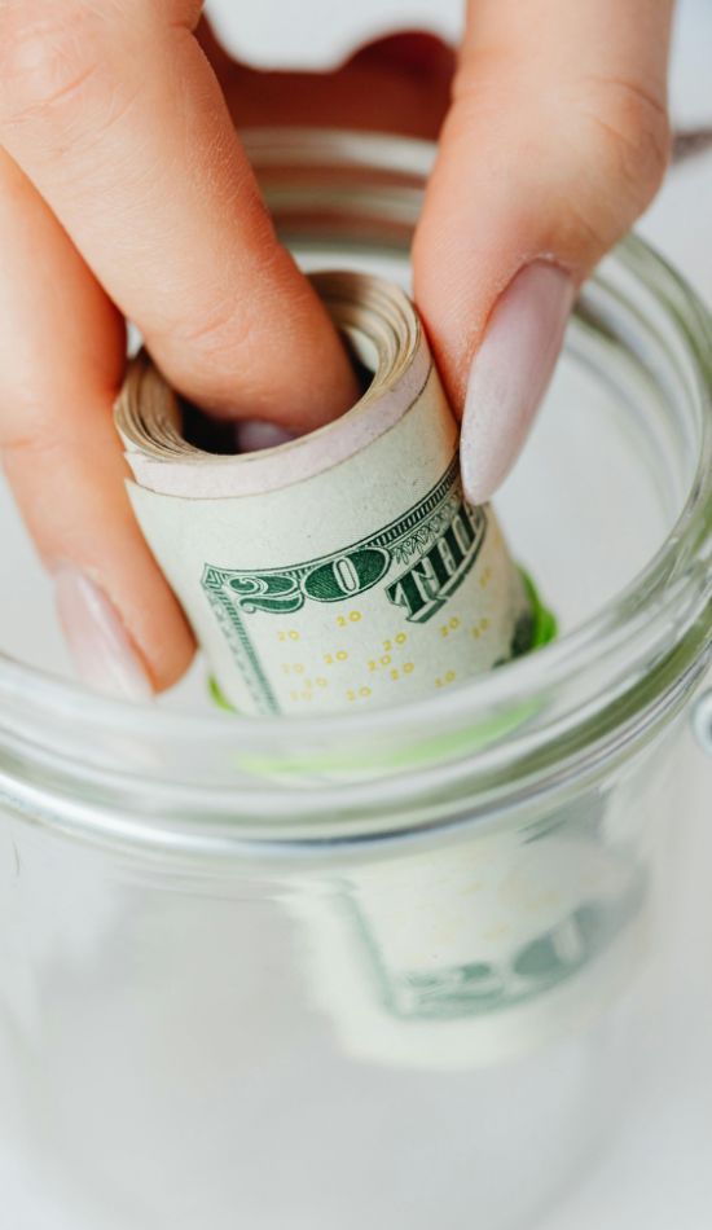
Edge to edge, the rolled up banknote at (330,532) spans 3 centimeters.
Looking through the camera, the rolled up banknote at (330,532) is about 21 centimeters away.
